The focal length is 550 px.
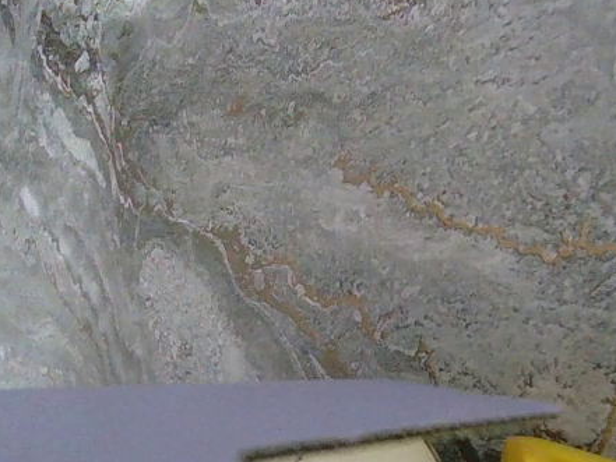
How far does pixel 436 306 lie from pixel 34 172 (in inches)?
10.22

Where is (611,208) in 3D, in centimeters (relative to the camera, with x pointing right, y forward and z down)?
(4.7, 8.2, -0.4)

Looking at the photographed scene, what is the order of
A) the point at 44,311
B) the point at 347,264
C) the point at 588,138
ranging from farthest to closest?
the point at 44,311 > the point at 347,264 > the point at 588,138

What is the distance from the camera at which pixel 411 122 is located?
0.112 m

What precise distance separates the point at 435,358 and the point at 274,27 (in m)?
0.094

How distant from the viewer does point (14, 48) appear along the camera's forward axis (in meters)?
0.322

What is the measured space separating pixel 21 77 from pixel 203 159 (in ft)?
0.649

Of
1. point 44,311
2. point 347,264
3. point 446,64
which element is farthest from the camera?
point 44,311

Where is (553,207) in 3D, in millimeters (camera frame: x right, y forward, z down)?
(41, 88, -4)

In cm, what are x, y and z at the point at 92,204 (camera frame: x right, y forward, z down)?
(-9.0, 24.0, -1.1)

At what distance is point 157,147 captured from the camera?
19.5cm

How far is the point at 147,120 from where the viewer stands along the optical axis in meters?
0.201

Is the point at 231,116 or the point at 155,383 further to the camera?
the point at 155,383

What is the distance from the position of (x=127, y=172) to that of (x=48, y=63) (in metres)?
0.107

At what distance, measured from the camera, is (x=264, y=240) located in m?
0.149

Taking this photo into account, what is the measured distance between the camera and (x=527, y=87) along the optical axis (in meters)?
0.092

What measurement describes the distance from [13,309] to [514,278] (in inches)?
12.76

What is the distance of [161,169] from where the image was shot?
0.194 metres

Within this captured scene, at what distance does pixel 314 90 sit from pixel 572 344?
8.3 centimetres

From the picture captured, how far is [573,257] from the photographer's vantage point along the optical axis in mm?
86

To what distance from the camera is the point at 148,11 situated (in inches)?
7.85

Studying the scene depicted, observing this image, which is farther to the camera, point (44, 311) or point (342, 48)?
point (44, 311)

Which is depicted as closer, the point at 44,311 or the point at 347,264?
the point at 347,264
